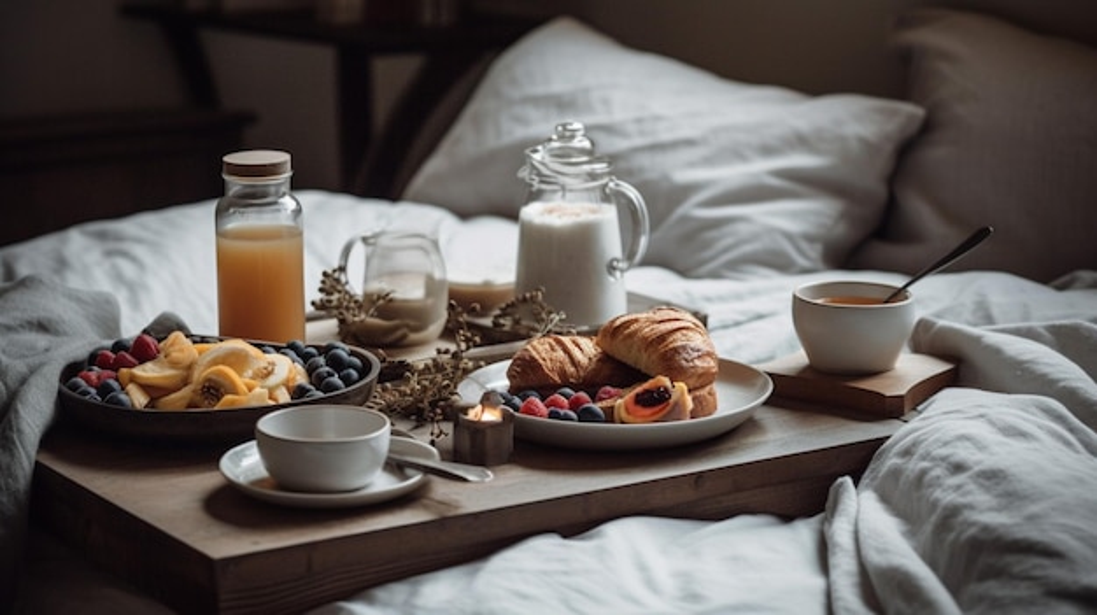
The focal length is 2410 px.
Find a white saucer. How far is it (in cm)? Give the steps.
Pixel: (370, 494)
Edges: (225, 477), (424, 479)
Apparent size = sqrt((424 - 225)^2 + (479 - 477)^2) = 199 px
Real size: about 15.2 cm
Distance = focal length * real size / apparent size = 2410 * 15.2 / 199 = 184.1 cm
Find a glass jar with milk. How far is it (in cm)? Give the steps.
Pixel: (577, 230)
Edges: (565, 123), (589, 328)
Apparent size = sqrt((589 - 565)^2 + (328 - 123)^2) = 206 px
Real size: about 19.4 cm
Distance = focal length * real size / apparent size = 2410 * 19.4 / 206 = 227.0 cm
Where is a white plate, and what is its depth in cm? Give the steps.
Pixel: (636, 437)
Edges: (468, 402), (766, 398)
Apparent size = sqrt((766 - 468)^2 + (402 - 398)^2) = 298 px
Real size: about 24.1 cm
Distance = focal length * real size / apparent size = 2410 * 24.1 / 298 = 194.9 cm
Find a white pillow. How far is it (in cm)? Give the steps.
Pixel: (680, 151)
Edges: (460, 116), (884, 186)
Apparent size = sqrt((884 - 460)^2 + (186 - 116)^2) = 430 px
Real size: about 50.5 cm
Distance = focal length * real size / apparent size = 2410 * 50.5 / 430 = 283.0 cm
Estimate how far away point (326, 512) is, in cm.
179.7
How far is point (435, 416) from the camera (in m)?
2.018
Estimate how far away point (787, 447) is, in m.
1.962
